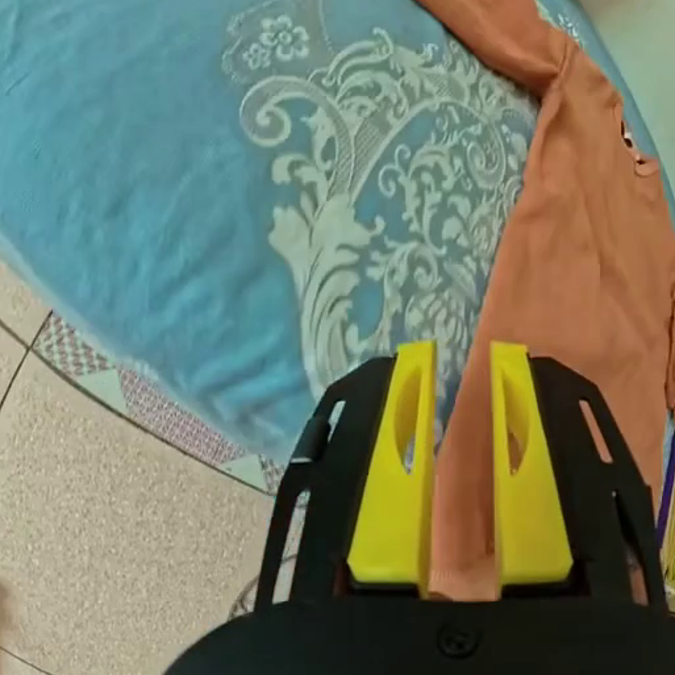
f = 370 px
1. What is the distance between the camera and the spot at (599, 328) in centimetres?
42.3 cm
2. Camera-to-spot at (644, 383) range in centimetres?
50.4 cm
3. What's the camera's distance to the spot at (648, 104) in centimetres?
64.3 cm
